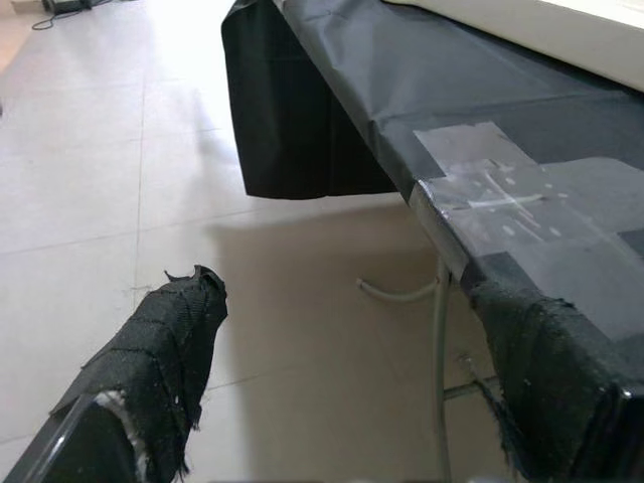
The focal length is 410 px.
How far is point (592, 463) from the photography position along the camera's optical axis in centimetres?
6.3

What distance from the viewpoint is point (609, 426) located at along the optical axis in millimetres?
59

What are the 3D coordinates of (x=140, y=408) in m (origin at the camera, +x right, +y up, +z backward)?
(-0.028, -0.026, -0.062)

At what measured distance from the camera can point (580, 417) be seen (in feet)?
0.207

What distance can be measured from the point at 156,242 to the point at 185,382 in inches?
42.32

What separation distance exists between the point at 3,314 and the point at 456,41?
104.6cm

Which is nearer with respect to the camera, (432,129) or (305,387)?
(432,129)

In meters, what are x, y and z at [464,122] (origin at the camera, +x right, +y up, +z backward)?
(0.085, 0.073, -0.245)

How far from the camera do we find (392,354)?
84.9 centimetres

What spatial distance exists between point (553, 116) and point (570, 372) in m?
0.235

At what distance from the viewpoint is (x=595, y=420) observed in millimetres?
60

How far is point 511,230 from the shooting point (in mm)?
174

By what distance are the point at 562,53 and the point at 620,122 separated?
0.327 feet

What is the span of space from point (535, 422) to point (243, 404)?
793mm

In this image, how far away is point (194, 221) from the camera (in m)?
1.125

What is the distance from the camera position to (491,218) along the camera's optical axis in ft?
0.595

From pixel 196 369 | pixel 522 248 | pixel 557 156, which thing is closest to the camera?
pixel 196 369

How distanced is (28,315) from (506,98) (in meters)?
1.031

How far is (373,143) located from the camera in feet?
0.838

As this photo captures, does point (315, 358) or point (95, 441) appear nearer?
point (95, 441)

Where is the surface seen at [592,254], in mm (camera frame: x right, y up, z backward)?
(110, -5, -164)

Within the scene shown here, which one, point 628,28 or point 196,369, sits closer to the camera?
point 196,369

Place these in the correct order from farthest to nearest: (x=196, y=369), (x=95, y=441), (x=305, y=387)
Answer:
1. (x=305, y=387)
2. (x=196, y=369)
3. (x=95, y=441)
